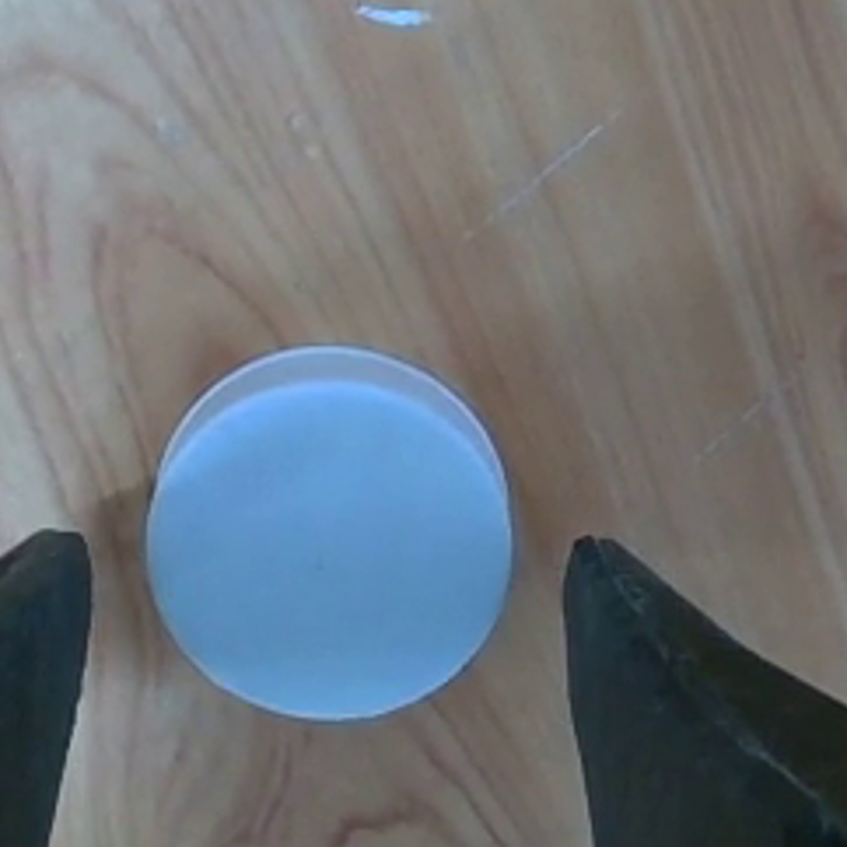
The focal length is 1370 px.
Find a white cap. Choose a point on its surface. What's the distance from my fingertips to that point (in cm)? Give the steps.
Where the fingertips would meet: pixel (322, 573), depth ≈ 14.9 cm
White cap: pixel (334, 533), depth ≈ 13.8 cm
Forward = object depth - fingertip depth = 13.8 - 14.9 = -1.1 cm
Right of the fingertips ≈ 0.2 cm
Down from the fingertips ≈ -0.5 cm
Distance = √(forward² + right² + down²) = √((-1.1)² + 0.2² + (-0.5)²) = 1.2 cm
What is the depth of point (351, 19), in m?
0.138
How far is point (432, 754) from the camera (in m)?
0.163
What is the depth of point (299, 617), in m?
0.140
